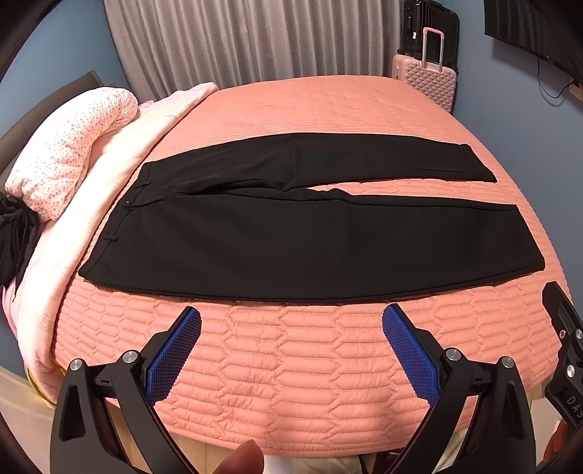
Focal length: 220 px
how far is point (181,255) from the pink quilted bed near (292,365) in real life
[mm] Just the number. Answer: 209
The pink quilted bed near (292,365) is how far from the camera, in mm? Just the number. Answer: 204
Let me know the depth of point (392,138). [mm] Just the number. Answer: 432
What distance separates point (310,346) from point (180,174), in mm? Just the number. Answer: 422
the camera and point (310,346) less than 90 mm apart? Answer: No
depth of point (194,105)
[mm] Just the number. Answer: 800
